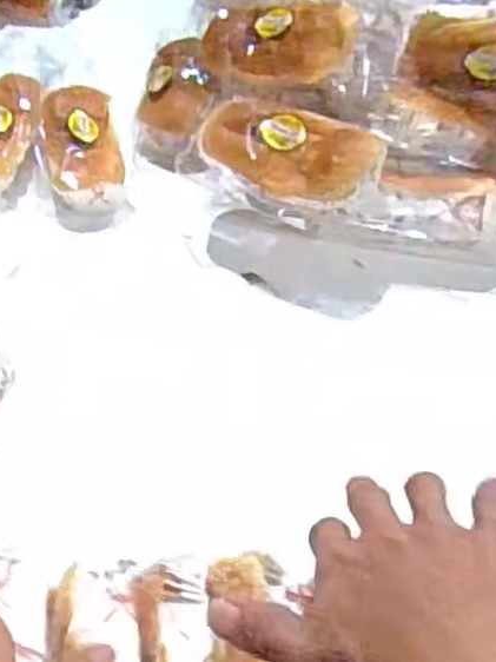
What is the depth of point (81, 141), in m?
0.70
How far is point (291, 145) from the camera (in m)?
0.59
